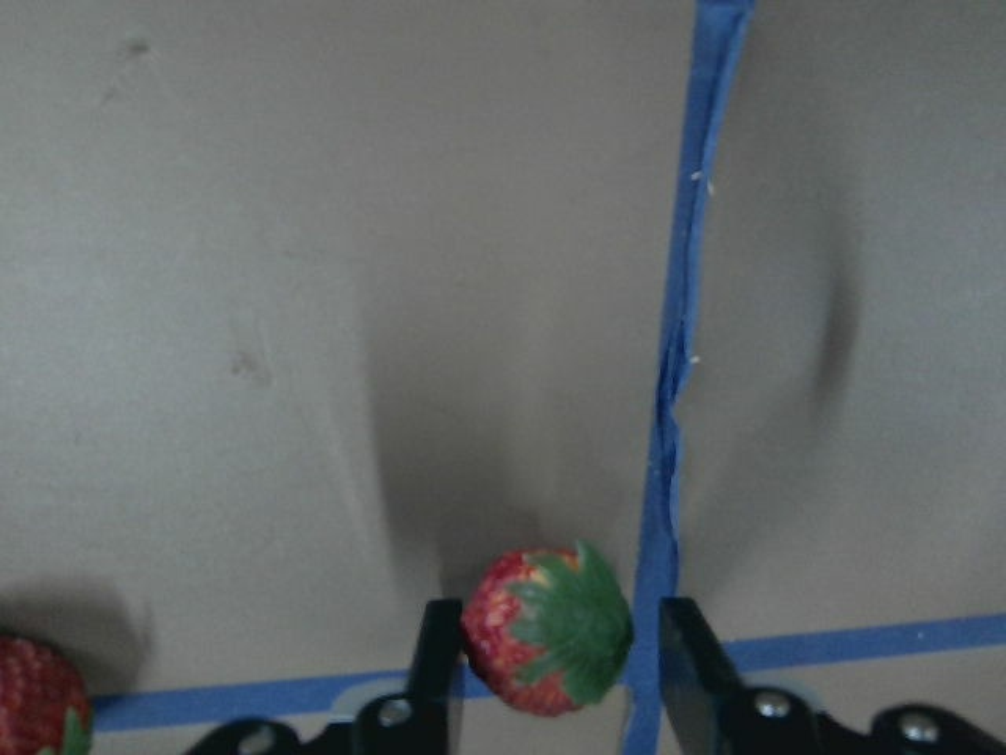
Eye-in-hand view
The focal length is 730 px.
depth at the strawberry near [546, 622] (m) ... 0.139
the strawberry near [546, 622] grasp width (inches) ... 1.3
